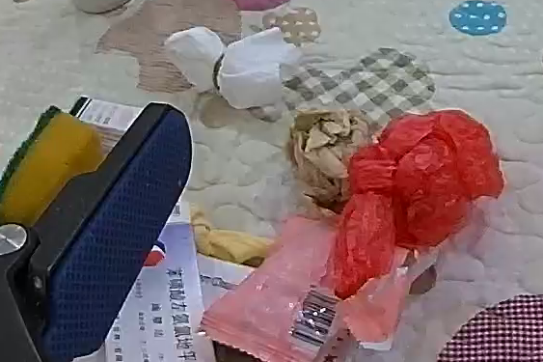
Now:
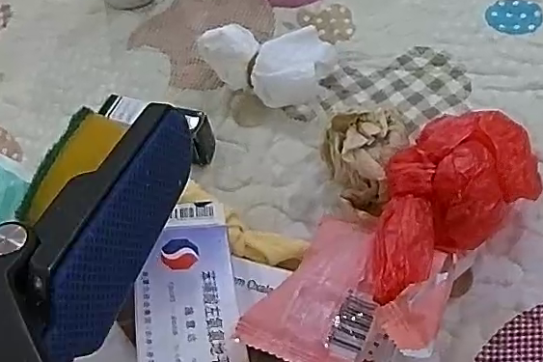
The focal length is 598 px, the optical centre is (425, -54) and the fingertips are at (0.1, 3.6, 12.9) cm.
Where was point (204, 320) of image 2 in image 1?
[170, 315]
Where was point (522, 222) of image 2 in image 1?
[484, 219]
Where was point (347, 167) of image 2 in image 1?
[310, 165]
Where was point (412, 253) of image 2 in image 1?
[372, 248]
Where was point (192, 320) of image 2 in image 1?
[158, 316]
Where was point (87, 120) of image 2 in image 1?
[55, 121]
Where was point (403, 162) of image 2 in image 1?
[364, 159]
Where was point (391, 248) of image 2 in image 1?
[351, 243]
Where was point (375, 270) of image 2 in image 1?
[336, 265]
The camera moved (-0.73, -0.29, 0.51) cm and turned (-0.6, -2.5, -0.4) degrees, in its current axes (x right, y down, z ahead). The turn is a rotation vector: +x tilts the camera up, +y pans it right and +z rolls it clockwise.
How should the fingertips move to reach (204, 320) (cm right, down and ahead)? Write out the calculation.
Match in image 1: (170, 315)
Lens distortion: too large to triangulate
Depth by eye ≈ 19.8 cm
Right of the camera ≈ -9.1 cm
Down from the camera ≈ 15.3 cm
From the fingertips = (right, down, depth) - fingertips = (-9.1, 15.3, 19.8) - (0.1, 3.6, 12.9) = (-9.2, 11.7, 6.9) cm
Between the fingers? no
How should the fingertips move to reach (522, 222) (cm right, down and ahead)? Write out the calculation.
Match in image 1: (484, 219)
Lens distortion: too large to triangulate
Depth by eye ≈ 28.0 cm
Right of the camera ≈ 5.0 cm
Down from the camera ≈ 14.1 cm
From the fingertips = (right, down, depth) - fingertips = (5.0, 14.1, 28.0) - (0.1, 3.6, 12.9) = (4.9, 10.5, 15.1) cm
Between the fingers? no
